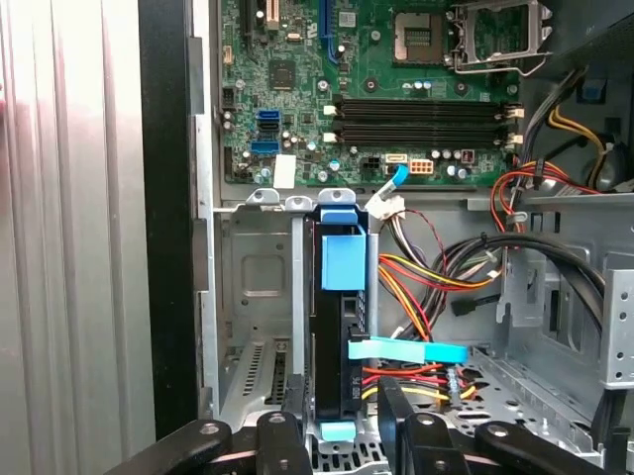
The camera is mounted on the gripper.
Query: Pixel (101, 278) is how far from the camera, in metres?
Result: Close to 0.335 metres.
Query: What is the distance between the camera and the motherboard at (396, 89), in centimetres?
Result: Looks like 31.6 centimetres.
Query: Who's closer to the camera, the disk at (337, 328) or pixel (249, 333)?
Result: That would be the disk at (337, 328).
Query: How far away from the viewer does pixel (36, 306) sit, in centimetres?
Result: Close to 33.3 centimetres.
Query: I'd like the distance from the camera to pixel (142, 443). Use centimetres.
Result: Pixel (142, 443) sits about 35.0 centimetres away.
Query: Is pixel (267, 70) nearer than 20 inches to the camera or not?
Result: Yep.
